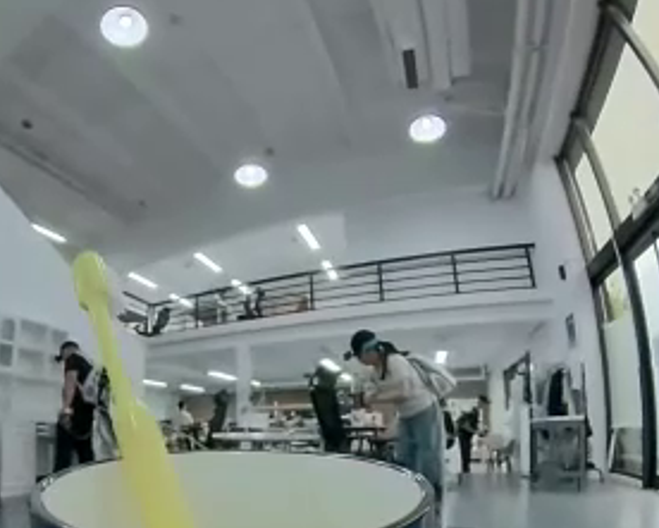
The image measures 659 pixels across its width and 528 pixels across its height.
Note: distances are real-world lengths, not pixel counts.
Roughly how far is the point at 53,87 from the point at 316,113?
3.906m

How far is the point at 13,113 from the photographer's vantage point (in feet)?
15.345

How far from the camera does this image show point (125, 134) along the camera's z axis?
568.2 cm

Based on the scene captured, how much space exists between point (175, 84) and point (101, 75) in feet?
3.504

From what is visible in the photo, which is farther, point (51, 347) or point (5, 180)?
point (5, 180)

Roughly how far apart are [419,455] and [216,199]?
613.8 cm

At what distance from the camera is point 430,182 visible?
656.7 centimetres

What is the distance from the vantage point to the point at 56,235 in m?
6.870

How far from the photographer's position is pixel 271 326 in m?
6.170

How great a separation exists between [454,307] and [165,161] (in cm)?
538.8

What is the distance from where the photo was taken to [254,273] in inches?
279.92

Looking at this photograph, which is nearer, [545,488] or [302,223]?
[545,488]

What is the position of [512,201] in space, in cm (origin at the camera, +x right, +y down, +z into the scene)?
(303.4, -114.8, 630.3)

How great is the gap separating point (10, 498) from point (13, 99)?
18.897ft

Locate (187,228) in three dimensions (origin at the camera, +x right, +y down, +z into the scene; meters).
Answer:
(-2.744, -0.817, 7.070)

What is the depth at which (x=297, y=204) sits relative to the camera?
676.4cm

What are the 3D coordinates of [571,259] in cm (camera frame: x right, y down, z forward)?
(323.0, -24.9, 479.8)

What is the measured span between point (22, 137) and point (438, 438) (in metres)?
7.381

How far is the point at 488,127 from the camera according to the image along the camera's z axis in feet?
18.757

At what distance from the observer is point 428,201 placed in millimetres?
6608

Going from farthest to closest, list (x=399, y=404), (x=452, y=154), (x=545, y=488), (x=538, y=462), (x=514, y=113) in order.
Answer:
(x=452, y=154), (x=514, y=113), (x=538, y=462), (x=545, y=488), (x=399, y=404)

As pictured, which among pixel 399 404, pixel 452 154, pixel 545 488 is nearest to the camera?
pixel 399 404
